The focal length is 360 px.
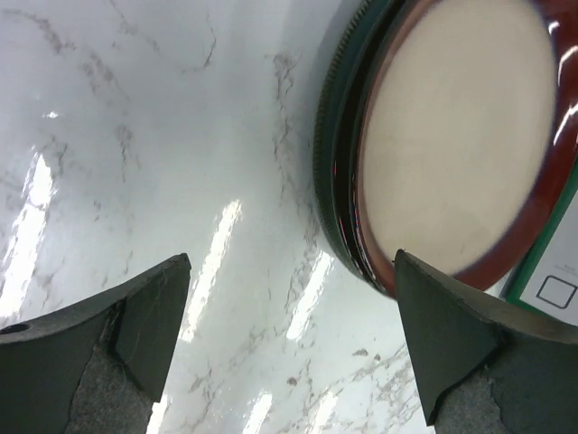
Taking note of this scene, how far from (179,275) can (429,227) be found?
15.4 cm

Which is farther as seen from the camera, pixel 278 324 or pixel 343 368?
pixel 343 368

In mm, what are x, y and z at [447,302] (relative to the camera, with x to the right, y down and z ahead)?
(42, 23, 96)

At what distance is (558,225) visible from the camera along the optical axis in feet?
1.049

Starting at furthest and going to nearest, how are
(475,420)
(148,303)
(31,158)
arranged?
1. (31,158)
2. (148,303)
3. (475,420)

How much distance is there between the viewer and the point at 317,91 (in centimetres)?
19.5

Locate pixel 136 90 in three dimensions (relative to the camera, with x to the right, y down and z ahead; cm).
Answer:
(-7.0, -5.7, 15.6)

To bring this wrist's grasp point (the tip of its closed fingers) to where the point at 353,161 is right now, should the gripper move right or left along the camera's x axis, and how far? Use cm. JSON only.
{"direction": "right", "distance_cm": 2.8}

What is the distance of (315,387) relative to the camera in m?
0.273

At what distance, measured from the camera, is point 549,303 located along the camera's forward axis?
0.314m

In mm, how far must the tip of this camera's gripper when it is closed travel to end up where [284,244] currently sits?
69

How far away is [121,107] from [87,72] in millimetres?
18

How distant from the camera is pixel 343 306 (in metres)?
0.258

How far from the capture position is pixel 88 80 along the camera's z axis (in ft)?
0.484

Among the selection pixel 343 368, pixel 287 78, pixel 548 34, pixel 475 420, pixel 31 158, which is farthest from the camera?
pixel 343 368

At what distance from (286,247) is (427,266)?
0.108 metres

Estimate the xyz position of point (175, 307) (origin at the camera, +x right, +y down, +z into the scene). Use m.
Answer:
(-0.044, 0.033, 0.131)

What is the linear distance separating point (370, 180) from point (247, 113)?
0.072 metres

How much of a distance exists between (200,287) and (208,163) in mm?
71

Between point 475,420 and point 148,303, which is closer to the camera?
point 475,420

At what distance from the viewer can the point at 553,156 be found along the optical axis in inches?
9.88

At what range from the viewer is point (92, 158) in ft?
0.516

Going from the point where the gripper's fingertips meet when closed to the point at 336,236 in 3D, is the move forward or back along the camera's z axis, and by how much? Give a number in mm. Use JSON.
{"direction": "forward", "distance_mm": 38}

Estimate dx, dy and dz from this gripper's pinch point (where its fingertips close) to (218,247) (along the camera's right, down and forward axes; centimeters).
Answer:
(-4.1, -0.2, 4.9)

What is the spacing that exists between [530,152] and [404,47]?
0.140 metres

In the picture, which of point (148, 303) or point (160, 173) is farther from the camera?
point (160, 173)

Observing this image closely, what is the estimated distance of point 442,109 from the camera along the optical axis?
197mm
